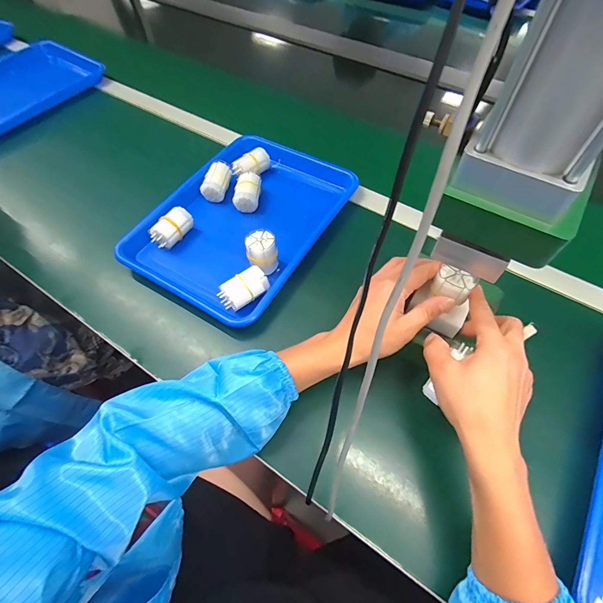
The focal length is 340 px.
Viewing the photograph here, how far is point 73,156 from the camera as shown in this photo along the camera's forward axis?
84.3 centimetres

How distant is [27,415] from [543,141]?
0.87 metres

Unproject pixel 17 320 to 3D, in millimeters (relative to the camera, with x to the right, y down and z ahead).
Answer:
(-533, 35, 650)

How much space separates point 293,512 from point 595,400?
0.82 meters

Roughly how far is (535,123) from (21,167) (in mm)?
932

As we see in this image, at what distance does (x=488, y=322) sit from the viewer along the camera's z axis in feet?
1.06

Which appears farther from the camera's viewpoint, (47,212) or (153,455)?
(47,212)

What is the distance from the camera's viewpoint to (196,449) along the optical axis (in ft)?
1.07

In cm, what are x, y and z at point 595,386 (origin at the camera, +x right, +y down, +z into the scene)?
(36.4, 10.5, 41.8)

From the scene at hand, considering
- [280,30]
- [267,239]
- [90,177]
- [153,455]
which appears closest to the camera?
[153,455]

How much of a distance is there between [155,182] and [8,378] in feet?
2.33

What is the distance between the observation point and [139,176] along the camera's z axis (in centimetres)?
104.2

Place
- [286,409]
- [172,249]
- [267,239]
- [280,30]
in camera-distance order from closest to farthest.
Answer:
[286,409]
[267,239]
[172,249]
[280,30]

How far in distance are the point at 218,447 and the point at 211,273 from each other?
0.30 meters

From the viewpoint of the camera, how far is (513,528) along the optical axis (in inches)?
10.09

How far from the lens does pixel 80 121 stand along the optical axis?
0.80 metres

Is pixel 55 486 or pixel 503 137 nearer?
pixel 503 137

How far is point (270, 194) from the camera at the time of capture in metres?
0.59

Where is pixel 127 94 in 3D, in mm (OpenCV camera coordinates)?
(-435, -518, 860)

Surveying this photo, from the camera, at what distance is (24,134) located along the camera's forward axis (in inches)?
27.36

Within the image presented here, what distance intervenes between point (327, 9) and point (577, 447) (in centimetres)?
178.9

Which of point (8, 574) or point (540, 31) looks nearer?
point (540, 31)

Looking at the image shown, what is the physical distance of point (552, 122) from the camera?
0.612ft
